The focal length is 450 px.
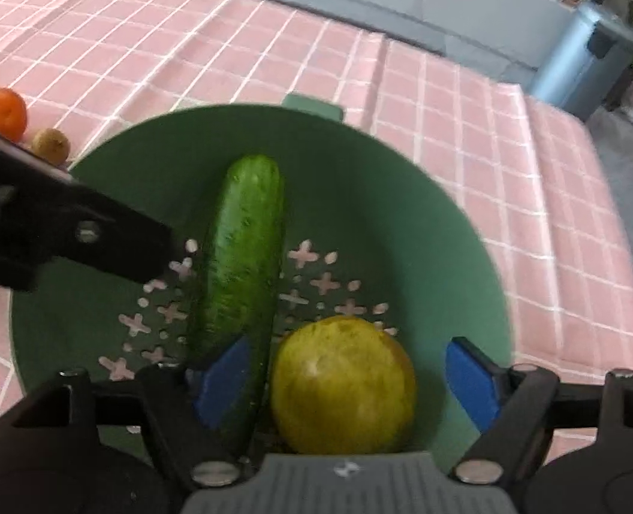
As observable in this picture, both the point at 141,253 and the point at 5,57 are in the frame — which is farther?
the point at 5,57

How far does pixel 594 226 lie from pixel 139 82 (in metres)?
0.406

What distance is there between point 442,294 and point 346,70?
26.3 cm

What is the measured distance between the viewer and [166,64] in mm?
336

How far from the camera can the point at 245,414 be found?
0.169 m

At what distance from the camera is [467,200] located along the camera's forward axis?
1.051ft

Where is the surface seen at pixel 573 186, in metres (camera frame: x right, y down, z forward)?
(0.243, -0.065, 0.372)

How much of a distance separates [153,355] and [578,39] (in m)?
1.399

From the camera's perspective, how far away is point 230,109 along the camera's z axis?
0.201 m

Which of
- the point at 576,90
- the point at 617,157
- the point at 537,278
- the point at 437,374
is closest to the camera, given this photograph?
the point at 437,374

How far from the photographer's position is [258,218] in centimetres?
19.3

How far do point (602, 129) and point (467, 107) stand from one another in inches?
52.29

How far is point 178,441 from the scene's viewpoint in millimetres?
70

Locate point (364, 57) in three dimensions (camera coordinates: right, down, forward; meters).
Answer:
(0.045, -0.193, 0.404)

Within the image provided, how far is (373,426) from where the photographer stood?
15.8cm

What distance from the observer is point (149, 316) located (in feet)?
0.711

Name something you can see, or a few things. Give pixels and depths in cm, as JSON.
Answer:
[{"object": "colander", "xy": [416, 217], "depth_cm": 21.1}]

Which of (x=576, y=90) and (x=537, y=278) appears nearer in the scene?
(x=537, y=278)
